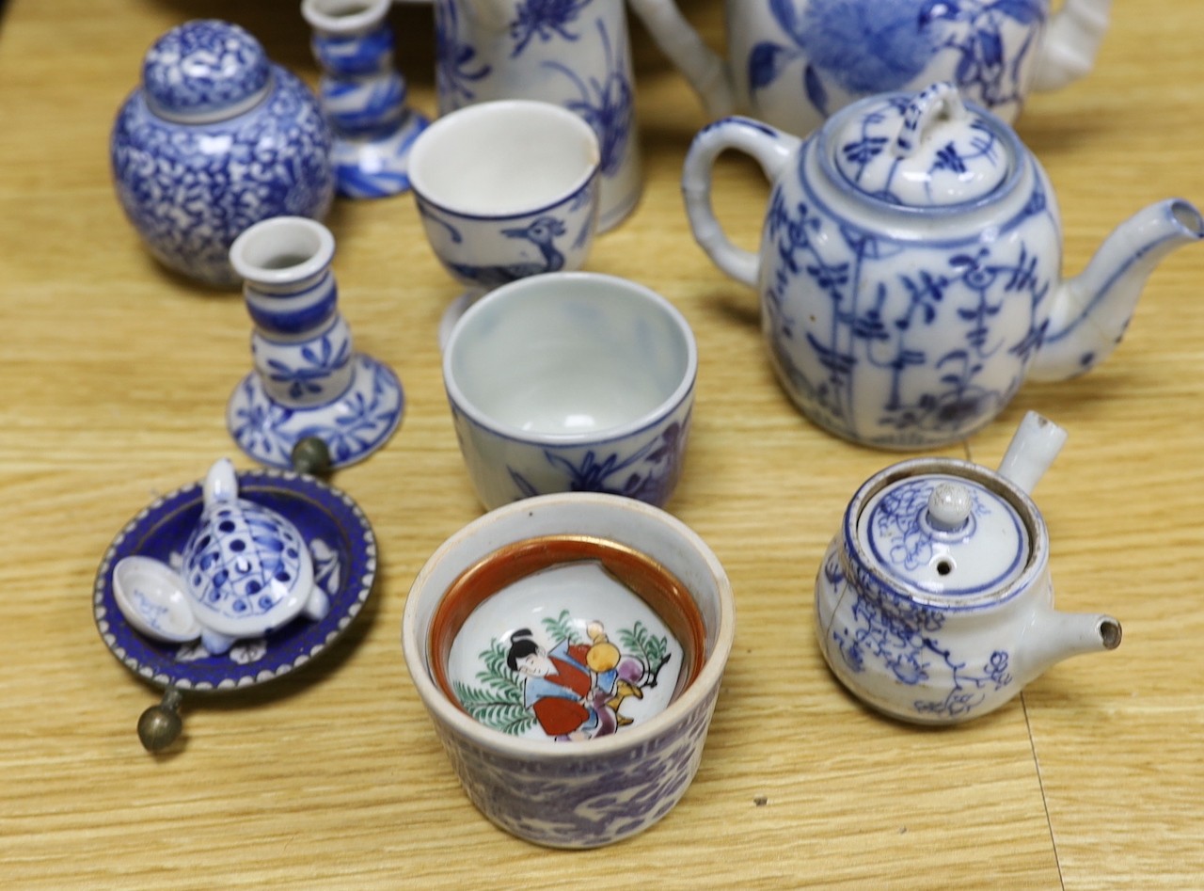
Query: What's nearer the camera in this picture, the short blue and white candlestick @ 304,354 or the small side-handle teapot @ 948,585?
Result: The small side-handle teapot
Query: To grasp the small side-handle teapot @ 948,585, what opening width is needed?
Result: 9.1 centimetres
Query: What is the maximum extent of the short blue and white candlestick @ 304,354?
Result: 8.2 centimetres
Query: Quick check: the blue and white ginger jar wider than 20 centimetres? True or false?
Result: False
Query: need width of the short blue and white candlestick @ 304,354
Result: 5.0 centimetres
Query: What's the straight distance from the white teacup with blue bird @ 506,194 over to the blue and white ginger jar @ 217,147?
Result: 10.0 centimetres
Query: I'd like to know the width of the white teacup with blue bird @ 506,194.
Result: 6.8 centimetres
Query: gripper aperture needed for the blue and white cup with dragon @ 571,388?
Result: 7.9 centimetres
